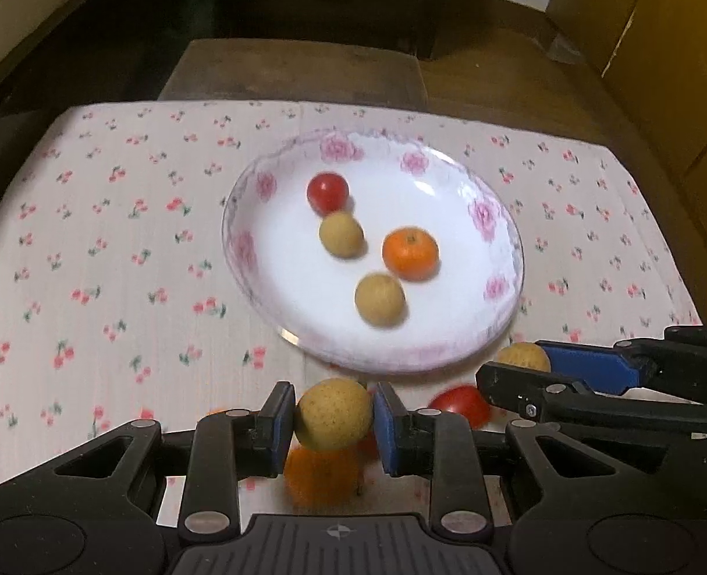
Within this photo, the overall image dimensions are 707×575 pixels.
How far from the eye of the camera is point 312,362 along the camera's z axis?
9.43 inches

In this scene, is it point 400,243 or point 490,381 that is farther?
point 400,243

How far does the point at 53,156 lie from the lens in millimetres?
296

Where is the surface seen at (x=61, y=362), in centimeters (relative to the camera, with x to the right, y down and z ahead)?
(-16.8, 4.3, 20.8)

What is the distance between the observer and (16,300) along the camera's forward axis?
21.9cm

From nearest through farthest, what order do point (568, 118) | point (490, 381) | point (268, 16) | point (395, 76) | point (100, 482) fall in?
point (100, 482) → point (490, 381) → point (395, 76) → point (268, 16) → point (568, 118)

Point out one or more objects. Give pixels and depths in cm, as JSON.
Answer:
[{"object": "cherry-print cloth", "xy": [106, 261], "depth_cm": 25.1}, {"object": "tan fruit", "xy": [333, 415], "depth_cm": 14.2}, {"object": "orange", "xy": [410, 253], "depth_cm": 26.0}, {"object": "red tomato", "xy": [327, 191], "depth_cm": 27.6}]

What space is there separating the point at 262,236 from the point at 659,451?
0.775 feet

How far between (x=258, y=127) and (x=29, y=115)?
0.220 meters

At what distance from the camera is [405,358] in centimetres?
22.2

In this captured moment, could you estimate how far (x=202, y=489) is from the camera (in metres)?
0.069

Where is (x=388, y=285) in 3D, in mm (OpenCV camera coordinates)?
(19, -1, 239)

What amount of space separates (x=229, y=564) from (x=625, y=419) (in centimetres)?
10.8

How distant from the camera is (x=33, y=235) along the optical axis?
24.8 centimetres

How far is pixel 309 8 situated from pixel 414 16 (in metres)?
0.250

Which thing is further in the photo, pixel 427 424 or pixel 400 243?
pixel 400 243

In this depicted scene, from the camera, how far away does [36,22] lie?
26.9 centimetres

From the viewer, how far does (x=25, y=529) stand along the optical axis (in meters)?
0.046
